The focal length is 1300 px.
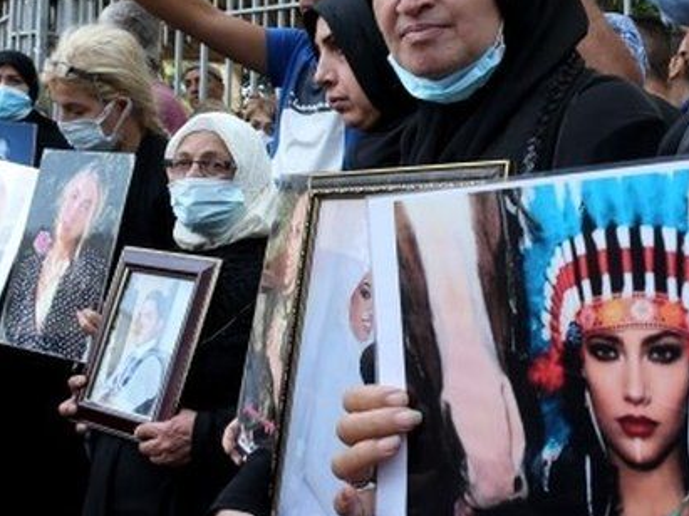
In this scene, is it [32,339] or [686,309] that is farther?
[32,339]

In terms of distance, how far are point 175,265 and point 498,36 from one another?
1.37 m

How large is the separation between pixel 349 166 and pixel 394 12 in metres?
0.73

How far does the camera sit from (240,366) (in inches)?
133

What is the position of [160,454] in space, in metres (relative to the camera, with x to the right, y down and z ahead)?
(-0.44, 0.47, 3.22)

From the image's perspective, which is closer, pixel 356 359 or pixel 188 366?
pixel 356 359

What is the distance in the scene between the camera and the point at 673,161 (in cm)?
106

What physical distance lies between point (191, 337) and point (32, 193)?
3.95 feet

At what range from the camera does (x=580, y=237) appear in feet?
3.74

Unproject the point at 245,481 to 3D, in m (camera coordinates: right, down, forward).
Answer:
(-0.14, 0.32, 1.92)

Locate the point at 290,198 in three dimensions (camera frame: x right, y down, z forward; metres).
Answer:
(-0.09, -0.10, 2.23)

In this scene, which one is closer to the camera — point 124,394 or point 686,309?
point 686,309

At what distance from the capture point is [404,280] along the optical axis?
1.33 meters

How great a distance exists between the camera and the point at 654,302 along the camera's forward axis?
1.08 meters

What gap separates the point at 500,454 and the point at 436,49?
962 mm

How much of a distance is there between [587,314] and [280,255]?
119cm

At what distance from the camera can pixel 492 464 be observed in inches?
48.9

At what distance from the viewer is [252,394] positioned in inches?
97.0

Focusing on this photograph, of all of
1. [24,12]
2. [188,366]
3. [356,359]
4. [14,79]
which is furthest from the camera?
[24,12]

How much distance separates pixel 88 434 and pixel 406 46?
2.05 metres

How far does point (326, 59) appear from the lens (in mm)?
2872

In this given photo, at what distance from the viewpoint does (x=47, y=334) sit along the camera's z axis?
12.7 ft

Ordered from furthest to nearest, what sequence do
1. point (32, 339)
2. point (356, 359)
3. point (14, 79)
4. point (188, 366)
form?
point (14, 79)
point (32, 339)
point (188, 366)
point (356, 359)
